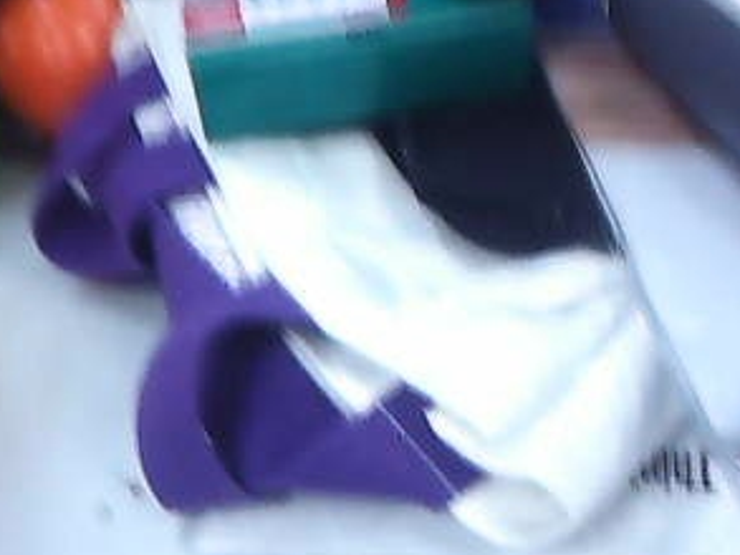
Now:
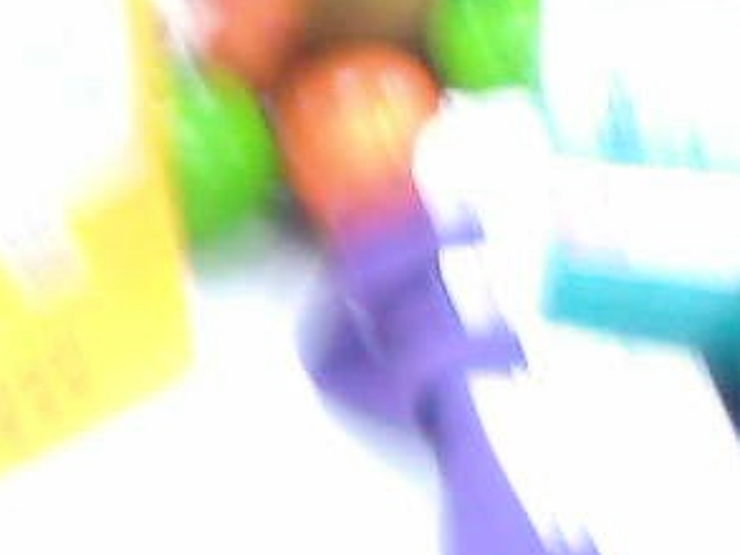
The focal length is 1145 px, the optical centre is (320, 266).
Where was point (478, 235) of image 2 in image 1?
[162, 88]
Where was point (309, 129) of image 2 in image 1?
[14, 58]
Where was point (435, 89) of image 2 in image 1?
out of view
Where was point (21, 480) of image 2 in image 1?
out of view
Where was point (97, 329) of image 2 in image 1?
out of view
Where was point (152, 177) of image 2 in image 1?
out of view
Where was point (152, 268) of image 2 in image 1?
out of view
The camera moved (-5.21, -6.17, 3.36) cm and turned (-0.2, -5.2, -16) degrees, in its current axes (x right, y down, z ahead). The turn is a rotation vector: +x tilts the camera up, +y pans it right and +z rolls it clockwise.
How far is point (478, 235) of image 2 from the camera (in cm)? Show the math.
Match in image 1: (162, 88)
Lens distortion: small
With the camera's turn undone = (162, 88) rotated by (0.2, 5.2, 16) degrees = (321, 63)
Shift in y = 63 − 235 = -172 px
Pixels from centre = 63 − 266 = -203 px
Depth = (focal length × move down − pixels from centre × move ahead) ÷ shift = (1145 × (-6.17) − (-203) × 3.36) ÷ (-172) = (-7064.65 − (-682.08)) ÷ (-172) = -6382.57 ÷ (-172) = 37.1 cm
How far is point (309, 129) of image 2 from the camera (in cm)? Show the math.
Match in image 1: (14, 58)
Lens distortion: small
With the camera's turn undone = (14, 58) rotated by (0.2, 5.2, 16) degrees = (189, -3)
Shift in y = -3 − 129 = -132 px
Pixels from centre = -3 − 266 = -269 px
Depth = (focal length × move down − pixels from centre × move ahead) ÷ shift = (1145 × (-6.17) − (-269) × 3.36) ÷ (-132) = (-7064.65 − (-903.84)) ÷ (-132) = -6160.81 ÷ (-132) = 46.7 cm
